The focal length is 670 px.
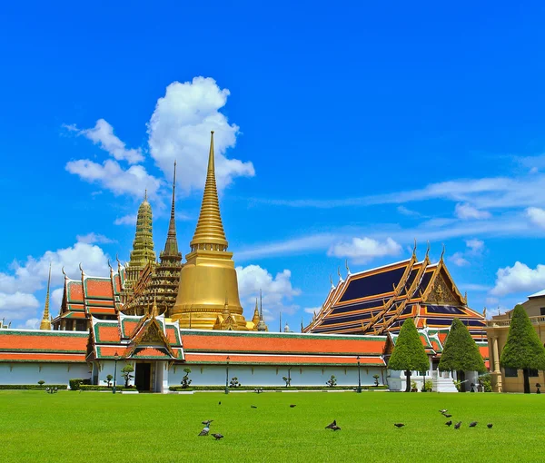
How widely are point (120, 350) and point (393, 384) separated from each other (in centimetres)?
2069

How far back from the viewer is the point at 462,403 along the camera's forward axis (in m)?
27.5

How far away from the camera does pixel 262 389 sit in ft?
151

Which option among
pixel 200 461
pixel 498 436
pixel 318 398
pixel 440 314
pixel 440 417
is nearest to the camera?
pixel 200 461

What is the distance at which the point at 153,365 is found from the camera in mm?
44344

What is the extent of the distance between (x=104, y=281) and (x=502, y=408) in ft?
180

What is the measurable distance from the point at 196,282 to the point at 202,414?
143 feet

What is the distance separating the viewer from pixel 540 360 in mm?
39625

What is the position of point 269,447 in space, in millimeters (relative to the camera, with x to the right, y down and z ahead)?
(-59, 3978, 12336)

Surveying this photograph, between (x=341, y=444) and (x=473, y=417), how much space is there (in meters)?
8.42

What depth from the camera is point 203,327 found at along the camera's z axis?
201 ft

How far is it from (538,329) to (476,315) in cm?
2136

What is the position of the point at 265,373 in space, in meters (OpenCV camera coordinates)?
(-0.49, 10.25, 48.22)

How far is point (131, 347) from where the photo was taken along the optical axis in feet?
142

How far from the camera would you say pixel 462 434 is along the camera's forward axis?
14383 mm

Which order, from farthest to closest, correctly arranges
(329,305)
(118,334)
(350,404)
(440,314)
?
(329,305) > (440,314) > (118,334) > (350,404)

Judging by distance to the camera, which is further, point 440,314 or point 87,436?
point 440,314

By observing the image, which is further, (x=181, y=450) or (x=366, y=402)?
(x=366, y=402)

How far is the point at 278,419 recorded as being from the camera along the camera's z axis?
18609 mm

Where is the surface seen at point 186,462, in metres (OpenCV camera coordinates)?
(-1.33, 3.59, 10.39)

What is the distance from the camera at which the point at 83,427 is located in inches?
643

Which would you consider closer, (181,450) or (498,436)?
(181,450)

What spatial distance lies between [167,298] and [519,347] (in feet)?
142
